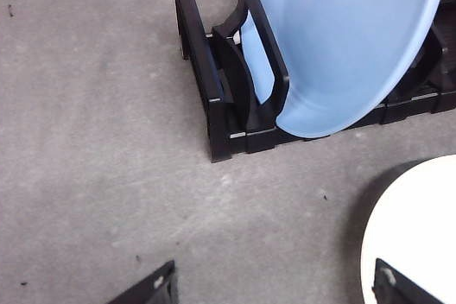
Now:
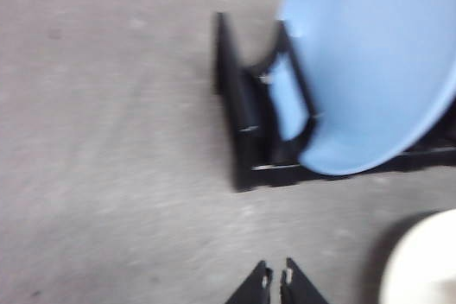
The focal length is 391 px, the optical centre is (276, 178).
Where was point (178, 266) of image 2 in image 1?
[160, 242]
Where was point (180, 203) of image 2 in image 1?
[158, 179]
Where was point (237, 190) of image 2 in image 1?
[213, 160]
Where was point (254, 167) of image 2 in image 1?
[230, 135]
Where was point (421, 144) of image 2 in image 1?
[398, 94]
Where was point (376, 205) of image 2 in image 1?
[356, 162]
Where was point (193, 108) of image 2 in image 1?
[162, 77]
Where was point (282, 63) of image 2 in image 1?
[249, 20]
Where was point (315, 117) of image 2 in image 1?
[284, 79]
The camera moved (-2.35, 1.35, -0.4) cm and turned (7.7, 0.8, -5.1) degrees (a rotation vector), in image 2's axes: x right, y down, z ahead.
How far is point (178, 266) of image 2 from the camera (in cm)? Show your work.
Match in image 1: (160, 242)
Lens distortion: small
Without the rotation = (160, 242) rotated by (-7.7, -0.8, 5.1) degrees = (143, 286)
Shift in x = 143 − 178 = -35 px
Pixels from centre = 143 − 276 = -133 px
Depth = (focal length × move right − pixels from centre × move ahead) / shift = (391 × (-2.35) − (-133) × (-0.4)) / (-35) = (-918.85 − 53.2) / (-35) = -972.05 / (-35) = 27.8 cm
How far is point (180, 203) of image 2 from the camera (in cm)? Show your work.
Match in image 1: (158, 179)
Lens distortion: small
Without the rotation = (158, 179) rotated by (-7.7, -0.8, 5.1) degrees = (149, 221)
Shift in x = 149 − 180 = -31 px
Pixels from centre = 149 − 276 = -127 px
Depth = (focal length × move right − pixels from centre × move ahead) / shift = (391 × (-2.35) − (-127) × (-0.4)) / (-31) = (-918.85 − 50.8) / (-31) = -969.65 / (-31) = 31.3 cm
